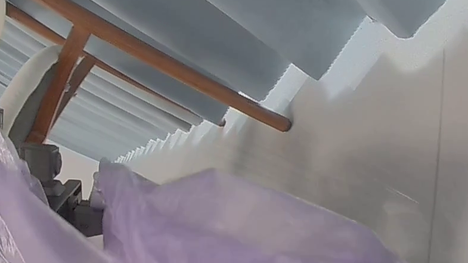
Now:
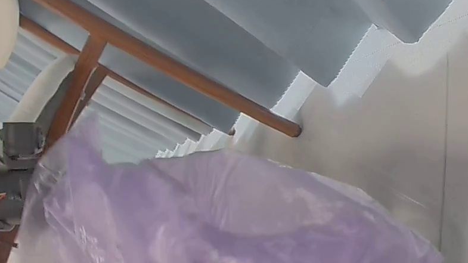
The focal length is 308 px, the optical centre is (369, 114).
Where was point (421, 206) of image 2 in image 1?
[413, 207]
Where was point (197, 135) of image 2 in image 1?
[187, 125]
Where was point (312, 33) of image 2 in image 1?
[304, 24]
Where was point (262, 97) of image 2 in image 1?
[251, 89]
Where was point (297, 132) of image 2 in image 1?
[287, 126]
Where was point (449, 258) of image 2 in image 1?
[441, 262]
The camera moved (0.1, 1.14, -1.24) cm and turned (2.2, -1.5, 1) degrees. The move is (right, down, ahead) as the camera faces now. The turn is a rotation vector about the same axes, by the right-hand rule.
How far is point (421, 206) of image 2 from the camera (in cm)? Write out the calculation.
Same point in image 1: (413, 207)
Lens distortion: small
With the camera's turn undone = (413, 207) rotated by (-2.2, 1.5, -1) degrees = (424, 220)
Disparity in y = 220 - 206 = 14 px
Pixels from centre = 220 - 114 = 106 px
Depth = (focal length * move down - pixels from centre * move ahead) / disparity = (308 * 1.14 - 106 * (-1.24)) / 14 = (351.12 - (-131.44)) / 14 = 482.56 / 14 = 34.5 cm
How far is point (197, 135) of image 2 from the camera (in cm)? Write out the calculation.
Same point in image 1: (187, 125)
Lens distortion: too large to triangulate
Depth ≈ 91.4 cm
